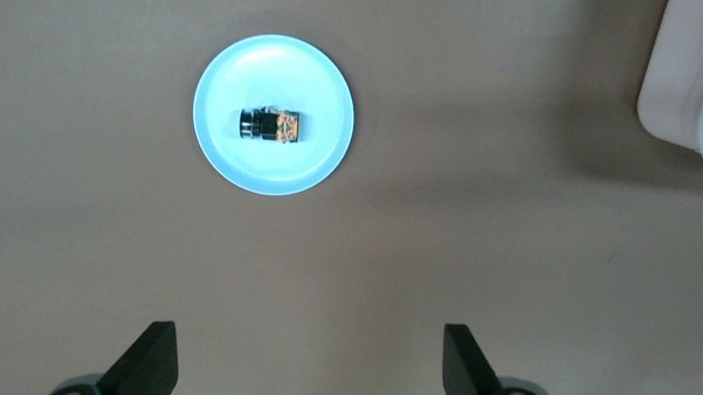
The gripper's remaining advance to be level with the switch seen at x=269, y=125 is 35.7 centimeters.
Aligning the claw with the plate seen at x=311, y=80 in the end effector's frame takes 2.1 centimeters to the left and 14.4 centimeters up.
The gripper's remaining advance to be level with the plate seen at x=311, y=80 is 37.7 centimeters.
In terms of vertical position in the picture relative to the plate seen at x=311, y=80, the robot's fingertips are further down.
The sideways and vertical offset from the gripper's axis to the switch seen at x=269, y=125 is 6.8 centimeters to the left and 9.0 centimeters up.
